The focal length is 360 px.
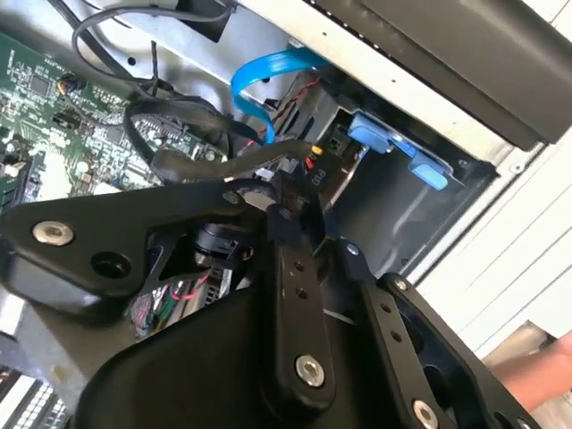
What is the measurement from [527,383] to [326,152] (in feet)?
2.01

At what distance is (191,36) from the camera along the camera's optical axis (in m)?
0.18

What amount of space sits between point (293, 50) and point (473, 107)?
0.07m

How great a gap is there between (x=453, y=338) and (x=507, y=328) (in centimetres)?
39.2

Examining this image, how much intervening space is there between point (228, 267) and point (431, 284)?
1.056 ft

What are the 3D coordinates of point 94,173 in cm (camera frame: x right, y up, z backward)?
(-15.8, 3.3, -29.2)

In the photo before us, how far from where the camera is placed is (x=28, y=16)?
0.25 m

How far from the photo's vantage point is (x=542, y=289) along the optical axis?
38.5 cm

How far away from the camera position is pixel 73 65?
0.26 m

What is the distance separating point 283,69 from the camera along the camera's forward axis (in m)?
0.12

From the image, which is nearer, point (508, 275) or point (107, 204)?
point (107, 204)

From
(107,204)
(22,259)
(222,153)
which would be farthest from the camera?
(222,153)

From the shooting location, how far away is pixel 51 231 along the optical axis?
0.07 metres

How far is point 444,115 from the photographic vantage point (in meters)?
0.12

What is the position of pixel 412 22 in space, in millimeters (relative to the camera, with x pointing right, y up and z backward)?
(41, 61, -112)

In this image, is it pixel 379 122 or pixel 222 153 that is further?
pixel 222 153

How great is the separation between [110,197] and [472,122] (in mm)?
121

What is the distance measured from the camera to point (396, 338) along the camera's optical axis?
8.6cm

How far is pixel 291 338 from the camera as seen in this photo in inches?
2.81

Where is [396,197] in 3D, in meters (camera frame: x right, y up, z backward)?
(0.065, 0.009, -0.207)

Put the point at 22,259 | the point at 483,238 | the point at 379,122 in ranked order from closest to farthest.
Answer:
the point at 22,259 → the point at 379,122 → the point at 483,238

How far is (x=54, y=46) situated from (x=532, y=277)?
49.0cm

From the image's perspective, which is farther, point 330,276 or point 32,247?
point 330,276
